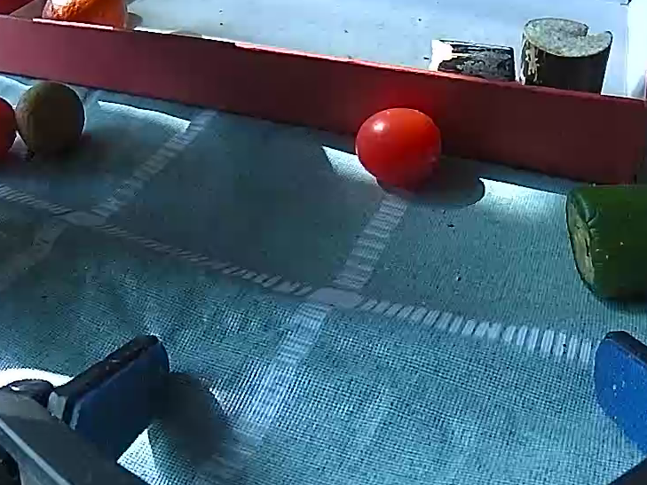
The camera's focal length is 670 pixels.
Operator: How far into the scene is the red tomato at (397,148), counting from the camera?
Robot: 21.4 centimetres
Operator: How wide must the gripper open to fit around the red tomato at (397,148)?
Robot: 2.8 centimetres
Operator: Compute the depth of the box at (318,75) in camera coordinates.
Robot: 23.1 centimetres
